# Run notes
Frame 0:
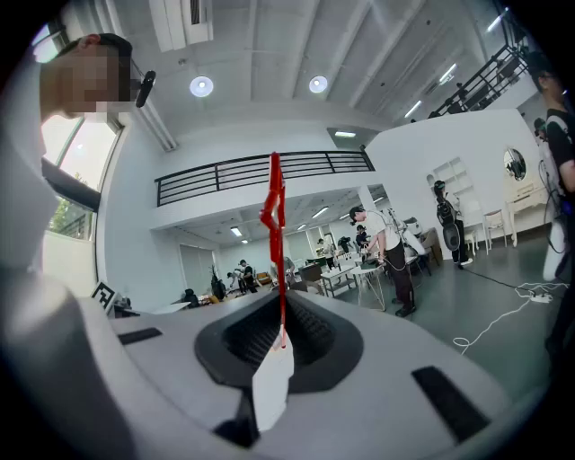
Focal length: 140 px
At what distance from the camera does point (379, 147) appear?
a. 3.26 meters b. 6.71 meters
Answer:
a
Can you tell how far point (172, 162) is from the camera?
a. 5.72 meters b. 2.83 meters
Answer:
b
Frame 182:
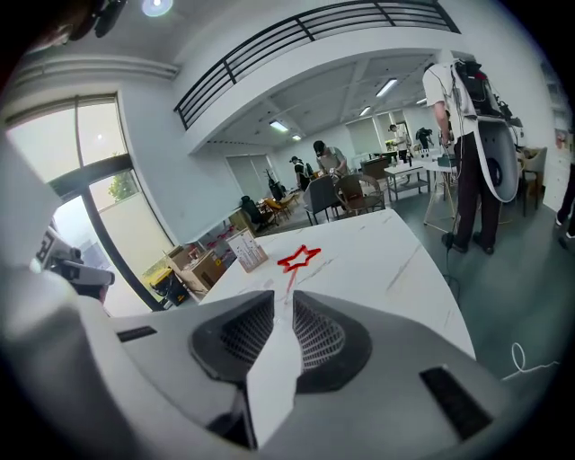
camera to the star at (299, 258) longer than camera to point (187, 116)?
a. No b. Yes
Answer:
a
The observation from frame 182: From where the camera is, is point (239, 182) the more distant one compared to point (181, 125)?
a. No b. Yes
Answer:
b
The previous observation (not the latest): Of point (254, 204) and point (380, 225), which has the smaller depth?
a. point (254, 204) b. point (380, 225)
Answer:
b
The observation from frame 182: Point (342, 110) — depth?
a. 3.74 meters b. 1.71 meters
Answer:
a
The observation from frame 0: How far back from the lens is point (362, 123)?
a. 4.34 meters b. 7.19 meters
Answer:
a
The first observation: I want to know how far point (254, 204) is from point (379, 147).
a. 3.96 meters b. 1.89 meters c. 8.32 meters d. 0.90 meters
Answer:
a
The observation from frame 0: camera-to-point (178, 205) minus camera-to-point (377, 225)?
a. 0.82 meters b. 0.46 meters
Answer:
a
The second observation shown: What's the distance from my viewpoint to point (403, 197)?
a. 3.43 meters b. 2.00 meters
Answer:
b
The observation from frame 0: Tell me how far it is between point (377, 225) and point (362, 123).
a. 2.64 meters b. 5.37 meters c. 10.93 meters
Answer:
b
